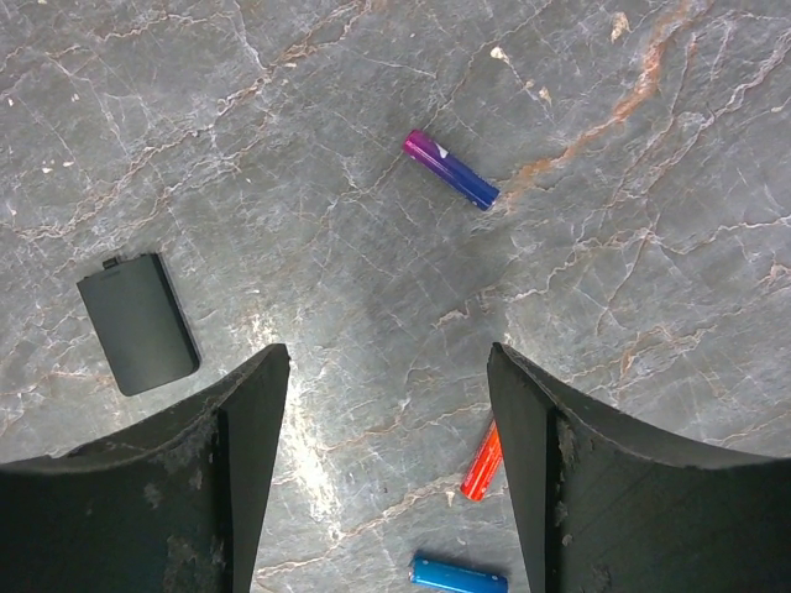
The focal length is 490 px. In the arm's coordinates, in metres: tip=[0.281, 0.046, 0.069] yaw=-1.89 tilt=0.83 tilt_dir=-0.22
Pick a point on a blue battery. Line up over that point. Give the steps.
Blue battery: pixel (435, 575)
Going straight down, the gripper lands at: (400, 331)
Error right in the picture ~ 0.015 m
Error up in the picture ~ -0.106 m
Picture right, in the arm's axes = (cos(yaw), sin(yaw)) = (cos(-1.89), sin(-1.89)) = (-0.314, -0.949)
Picture up, in the arm's axes = (-sin(yaw), cos(yaw)) = (0.949, -0.314)
Move = error right * picture right + error up * picture up = 0.015 * (-0.314, -0.949) + (-0.106) * (0.949, -0.314) = (-0.105, 0.019) m
Target = tip + move = (0.281, 0.046) + (-0.105, 0.019) = (0.176, 0.065) m
Length of the move = sqrt((-0.105)**2 + 0.019**2) = 0.107 m
Lined up before the move (within 0.02 m)? 0.107 >= 0.02, so no
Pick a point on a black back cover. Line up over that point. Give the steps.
Black back cover: pixel (130, 302)
Going straight down, the gripper lands at: (400, 331)
Error right in the picture ~ -0.119 m
Error up in the picture ~ 0.013 m
Picture right, in the arm's axes = (cos(yaw), sin(yaw)) = (cos(-1.89), sin(-1.89)) = (-0.314, -0.949)
Picture up, in the arm's axes = (-sin(yaw), cos(yaw)) = (0.949, -0.314)
Move = error right * picture right + error up * picture up = -0.119 * (-0.314, -0.949) + 0.013 * (0.949, -0.314) = (0.050, 0.109) m
Target = tip + move = (0.281, 0.046) + (0.050, 0.109) = (0.331, 0.155) m
Length of the move = sqrt(0.050**2 + 0.109**2) = 0.120 m
Lined up before the move (within 0.02 m)? 0.120 >= 0.02, so no
